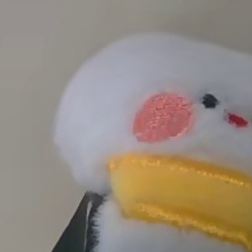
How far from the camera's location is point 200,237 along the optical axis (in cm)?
6.5

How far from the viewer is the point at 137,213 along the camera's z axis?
6.8cm

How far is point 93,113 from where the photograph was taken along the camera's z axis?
85mm

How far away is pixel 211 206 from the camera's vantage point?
0.067m

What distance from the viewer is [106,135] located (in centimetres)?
8.0

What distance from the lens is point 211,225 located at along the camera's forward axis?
0.066 m

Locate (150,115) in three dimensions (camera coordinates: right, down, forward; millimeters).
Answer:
(4, -1, 77)

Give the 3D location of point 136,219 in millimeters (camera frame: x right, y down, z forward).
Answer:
(1, 12, 67)

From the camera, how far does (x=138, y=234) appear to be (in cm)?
6.6

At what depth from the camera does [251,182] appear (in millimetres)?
71

